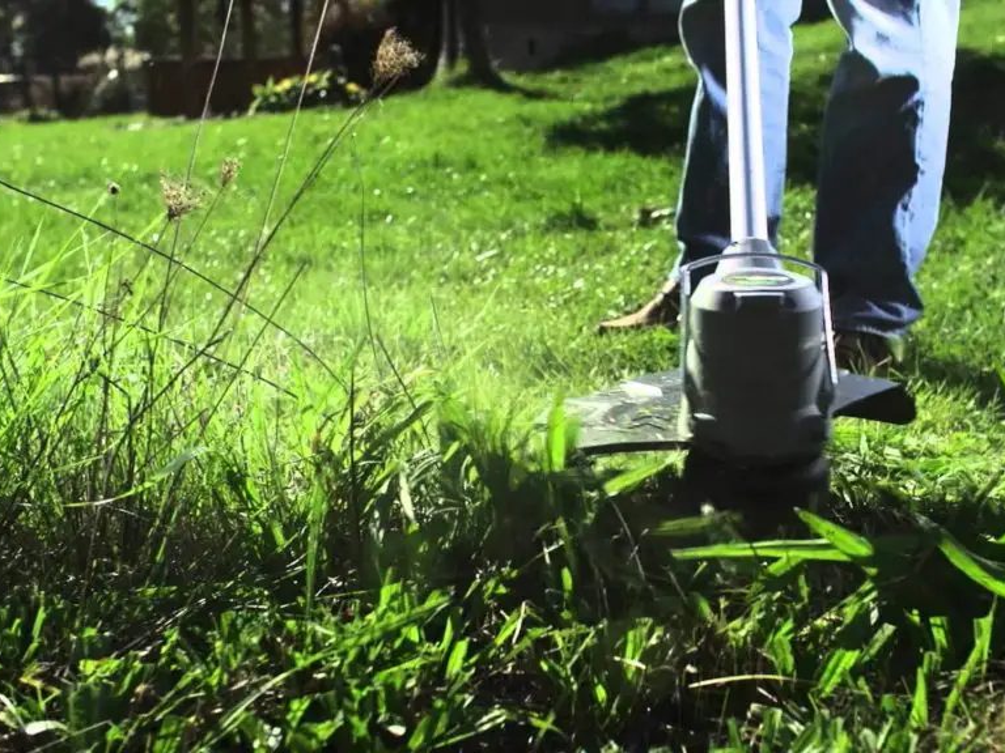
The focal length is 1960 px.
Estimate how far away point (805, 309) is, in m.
1.406
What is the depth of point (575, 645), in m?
1.370
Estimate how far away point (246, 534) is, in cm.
148.9
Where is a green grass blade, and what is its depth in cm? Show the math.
Pixel: (764, 551)
Endpoints: (673, 551), (848, 554)
Apparent size = √((848 - 673)² + (554 - 551)²) = 175 px
True size ≈ 12.5 cm
Distance from the camera = focal length · true size / apparent size = 1960 · 12.5 / 175 = 140.0 cm
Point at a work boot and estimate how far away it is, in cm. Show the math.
Pixel: (651, 313)
Endpoints: (598, 332), (681, 300)
Apparent size = √((681 - 598)² + (332 - 300)²) = 89 px
True size ≈ 11.1 cm
Distance from the camera = focal length · true size / apparent size = 1960 · 11.1 / 89 = 244.4 cm
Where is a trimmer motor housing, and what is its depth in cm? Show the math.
Pixel: (757, 360)
Endpoints: (746, 245), (764, 464)
Apparent size = √((764 - 746)² + (464 - 245)²) = 220 px
True size ≈ 16.0 cm
Distance from the camera = focal length · true size / apparent size = 1960 · 16.0 / 220 = 142.5 cm
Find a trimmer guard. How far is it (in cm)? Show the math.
Pixel: (662, 407)
Endpoints: (571, 417), (911, 398)
Apparent size = √((911 - 571)² + (417 - 398)²) = 341 px
True size ≈ 27.6 cm
Distance from the camera = focal length · true size / apparent size = 1960 · 27.6 / 341 = 158.6 cm
